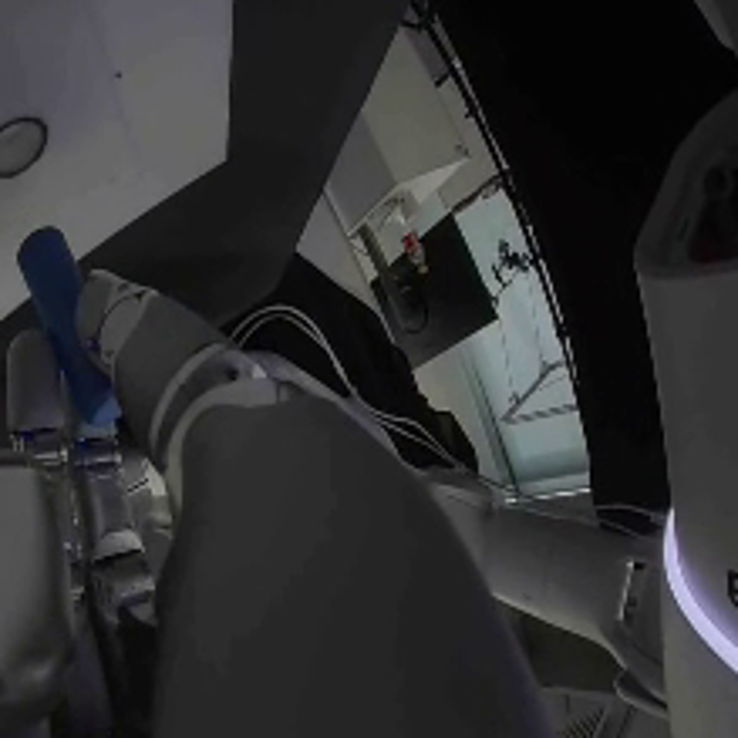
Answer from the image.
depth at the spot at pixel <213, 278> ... 15.8in
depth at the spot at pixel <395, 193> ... 60.9in
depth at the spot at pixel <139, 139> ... 6.2in
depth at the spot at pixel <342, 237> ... 63.5in
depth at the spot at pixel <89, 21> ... 3.8in
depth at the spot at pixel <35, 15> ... 3.1in
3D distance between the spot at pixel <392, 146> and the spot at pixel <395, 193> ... 4.9in
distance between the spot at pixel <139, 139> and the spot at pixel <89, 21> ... 2.5in
